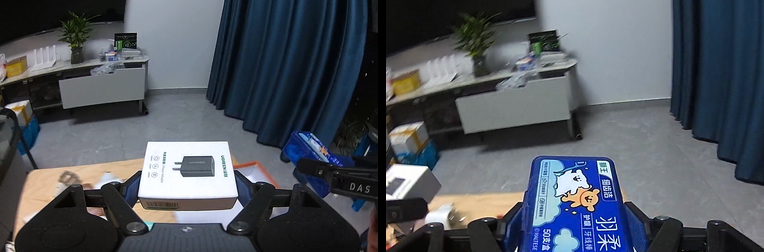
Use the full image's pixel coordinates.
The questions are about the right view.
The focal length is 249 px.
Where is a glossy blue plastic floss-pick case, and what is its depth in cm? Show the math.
Location: (575, 207)
Endpoints: (521, 215), (627, 216)
Size in the image = sqrt((627 - 521)^2 + (216 - 215)^2) = 106 px
True size ≈ 5.1 cm
Distance = focal length * true size / size in the image = 249 * 5.1 / 106 = 12.0 cm
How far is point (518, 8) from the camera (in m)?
1.346
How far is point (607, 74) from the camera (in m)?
1.669
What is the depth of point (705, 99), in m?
1.220
